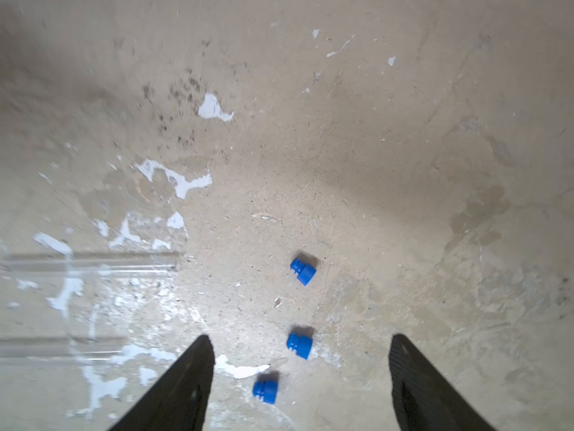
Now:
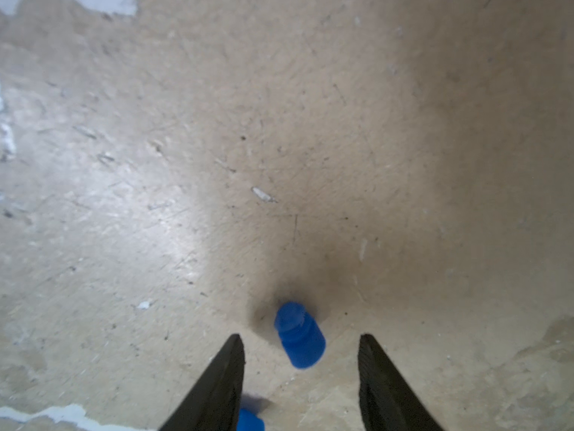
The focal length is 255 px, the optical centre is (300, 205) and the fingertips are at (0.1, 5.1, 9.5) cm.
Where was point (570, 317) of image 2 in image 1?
[458, 213]
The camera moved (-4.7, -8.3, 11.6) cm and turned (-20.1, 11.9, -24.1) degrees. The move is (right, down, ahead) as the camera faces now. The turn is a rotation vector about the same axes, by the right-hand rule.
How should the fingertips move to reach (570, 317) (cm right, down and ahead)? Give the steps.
In image 1: (458, 213)
Lens distortion: small
Without the rotation = (458, 213) rotated by (20.1, -11.9, 24.1) degrees = (397, 176)
Shift in x = 397 - 570 = -173 px
Pixels from centre = 397 - 300 = 97 px
Depth = (focal length * move right - pixels from centre * move ahead) / shift = (255 * (-4.7) - 97 * 11.6) / (-173) = (-1198.5 - 1125.2) / (-173) = -2323.7 / (-173) = 13.4 cm
Right of the camera ~ 14.3 cm
Down from the camera ~ 5.5 cm
Offset = (right, down, depth) - fingertips = (14.3, 5.5, 13.4) - (0.1, 5.1, 9.5) = (14.2, 0.4, 3.9) cm
Would closing now pinch that exact spot? no
